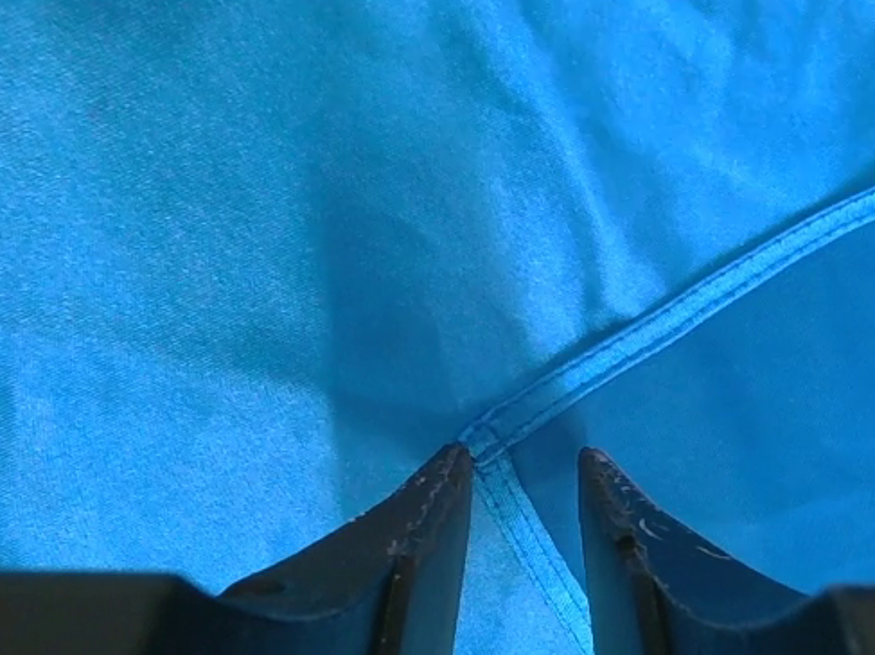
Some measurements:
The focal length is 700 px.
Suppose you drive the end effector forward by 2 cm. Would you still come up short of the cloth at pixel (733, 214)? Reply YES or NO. YES
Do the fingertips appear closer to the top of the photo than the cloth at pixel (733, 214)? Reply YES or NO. NO.
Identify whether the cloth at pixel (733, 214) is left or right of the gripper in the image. Should be right.
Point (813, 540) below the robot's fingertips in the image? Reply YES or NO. YES.
